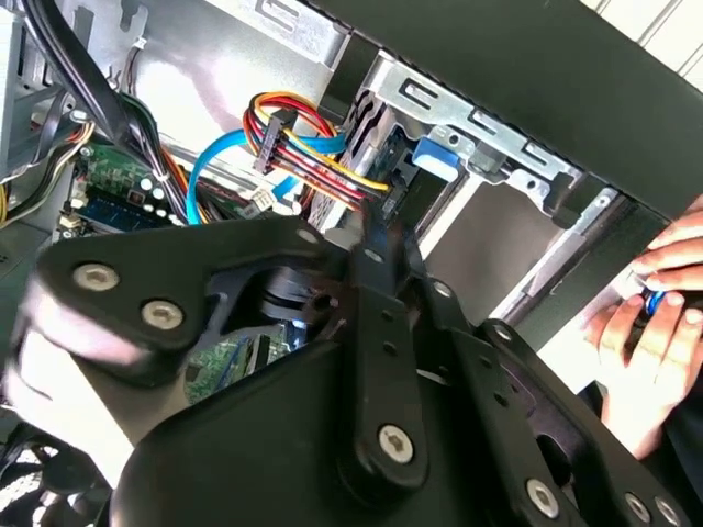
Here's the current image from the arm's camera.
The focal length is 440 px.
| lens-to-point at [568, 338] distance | 42.6 cm |
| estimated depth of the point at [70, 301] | 6.5 cm |
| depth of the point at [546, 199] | 16.3 cm |
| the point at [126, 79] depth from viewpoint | 27.7 cm |
